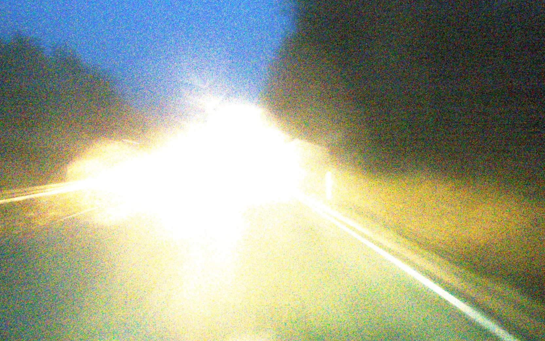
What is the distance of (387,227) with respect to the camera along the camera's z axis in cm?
1121

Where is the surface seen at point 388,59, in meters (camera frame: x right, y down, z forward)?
(4.97, -4.53, 22.65)

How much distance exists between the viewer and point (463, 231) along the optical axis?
10.6 metres

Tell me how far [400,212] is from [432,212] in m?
1.61

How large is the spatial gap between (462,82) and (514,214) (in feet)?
24.3

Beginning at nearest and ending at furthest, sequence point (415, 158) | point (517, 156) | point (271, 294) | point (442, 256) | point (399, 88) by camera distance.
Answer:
point (271, 294)
point (442, 256)
point (517, 156)
point (415, 158)
point (399, 88)

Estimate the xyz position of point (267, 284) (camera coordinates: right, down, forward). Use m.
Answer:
(-0.06, 1.38, 6.76)

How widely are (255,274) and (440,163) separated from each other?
38.4 feet

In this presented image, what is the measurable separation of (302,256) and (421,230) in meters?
3.84

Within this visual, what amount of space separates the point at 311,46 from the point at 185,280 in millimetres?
33852

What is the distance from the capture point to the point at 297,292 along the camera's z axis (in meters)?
6.38

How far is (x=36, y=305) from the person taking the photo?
18.8 ft

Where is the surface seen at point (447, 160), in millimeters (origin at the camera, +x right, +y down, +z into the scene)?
(5626, -316, 17047)

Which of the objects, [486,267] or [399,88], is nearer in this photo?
[486,267]

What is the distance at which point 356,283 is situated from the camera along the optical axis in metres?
6.78

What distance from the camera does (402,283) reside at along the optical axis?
690 cm

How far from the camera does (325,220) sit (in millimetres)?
13955

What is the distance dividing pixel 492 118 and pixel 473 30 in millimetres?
2892

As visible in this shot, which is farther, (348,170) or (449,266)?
(348,170)

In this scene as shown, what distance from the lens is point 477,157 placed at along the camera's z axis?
15.0m

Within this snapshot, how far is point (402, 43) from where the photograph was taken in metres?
22.3

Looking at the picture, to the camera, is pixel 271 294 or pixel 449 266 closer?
pixel 271 294

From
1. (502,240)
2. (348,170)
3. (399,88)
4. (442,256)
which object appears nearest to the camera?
(442,256)
